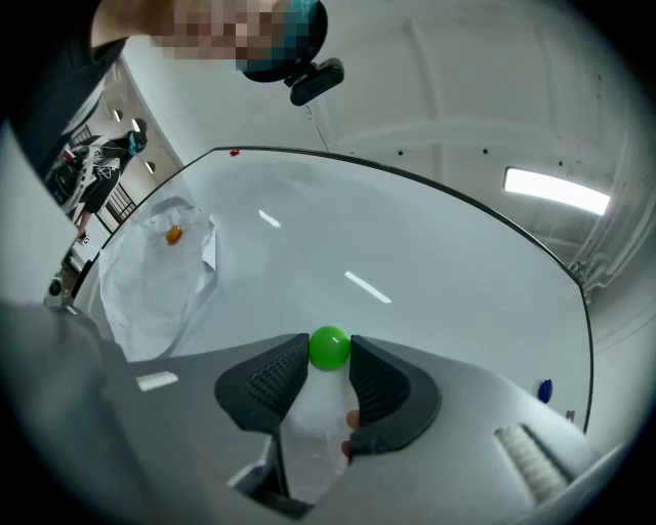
Operator: For this image, determine the depth of the point at (188, 209). Report lengths in cm. Return JSON.
Robot: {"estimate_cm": 20.5}
Operator: For this image, determine the depth of the point at (254, 192). Report lengths in cm. Return JSON.
Robot: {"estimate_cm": 22.1}
Operator: For this image, determine the depth of the point at (381, 289). Report lengths in cm. Return JSON.
Robot: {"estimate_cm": 12.9}
Operator: For this image, determine the depth of the point at (262, 266). Report lengths in cm. Return JSON.
Robot: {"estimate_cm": 14.4}
Operator: For this image, determine the depth of the point at (385, 150). Report lengths in cm. Return JSON.
Robot: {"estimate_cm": 178.0}
Operator: For this image, determine the depth of the point at (231, 134). Report lengths in cm. Return JSON.
Robot: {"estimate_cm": 170.4}
